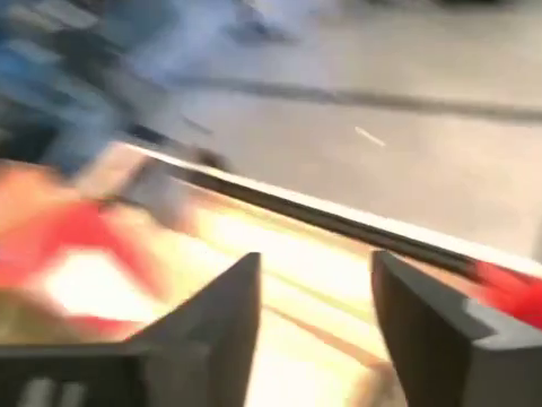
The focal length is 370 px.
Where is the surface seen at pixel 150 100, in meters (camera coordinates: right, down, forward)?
(-1.014, -0.875, 3.130)

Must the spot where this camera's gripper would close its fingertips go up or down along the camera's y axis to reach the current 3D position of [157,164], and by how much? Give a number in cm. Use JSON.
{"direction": "up", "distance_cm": 8.4}

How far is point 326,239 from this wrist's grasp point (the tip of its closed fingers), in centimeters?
39.5

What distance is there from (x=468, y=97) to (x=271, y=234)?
1.73 metres

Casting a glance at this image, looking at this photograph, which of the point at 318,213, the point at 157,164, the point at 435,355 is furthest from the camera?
the point at 157,164

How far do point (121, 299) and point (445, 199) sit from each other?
1459mm

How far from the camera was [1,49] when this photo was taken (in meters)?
2.62

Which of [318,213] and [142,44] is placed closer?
[318,213]

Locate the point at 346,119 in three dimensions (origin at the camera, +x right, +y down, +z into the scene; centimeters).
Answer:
(42.6, -47.5, 205.0)

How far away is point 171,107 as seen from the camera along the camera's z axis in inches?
114.29

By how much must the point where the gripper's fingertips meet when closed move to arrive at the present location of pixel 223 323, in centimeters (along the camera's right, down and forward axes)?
(-2.3, 0.2, -4.4)

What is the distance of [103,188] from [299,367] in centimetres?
53.8

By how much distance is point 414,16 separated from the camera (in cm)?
251.2

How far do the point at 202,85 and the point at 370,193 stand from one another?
1886 mm

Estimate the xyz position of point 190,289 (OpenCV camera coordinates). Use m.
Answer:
(-0.114, 0.123, 0.525)

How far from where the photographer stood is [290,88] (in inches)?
96.92

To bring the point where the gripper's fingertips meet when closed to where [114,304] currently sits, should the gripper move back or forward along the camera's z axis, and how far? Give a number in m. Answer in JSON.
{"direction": "forward", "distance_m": 0.188}

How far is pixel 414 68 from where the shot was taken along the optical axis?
7.005 ft

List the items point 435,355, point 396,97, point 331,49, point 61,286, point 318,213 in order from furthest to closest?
point 331,49
point 396,97
point 318,213
point 61,286
point 435,355

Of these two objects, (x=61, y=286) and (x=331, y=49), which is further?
(x=331, y=49)

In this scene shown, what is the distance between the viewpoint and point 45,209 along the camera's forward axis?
333 mm

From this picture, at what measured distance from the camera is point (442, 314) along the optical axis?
66 mm

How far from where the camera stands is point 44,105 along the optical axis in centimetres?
286.9

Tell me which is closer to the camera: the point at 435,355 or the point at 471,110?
the point at 435,355

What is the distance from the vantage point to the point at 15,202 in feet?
1.04

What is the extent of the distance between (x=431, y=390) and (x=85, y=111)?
342.4 cm

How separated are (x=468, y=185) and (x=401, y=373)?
1615mm
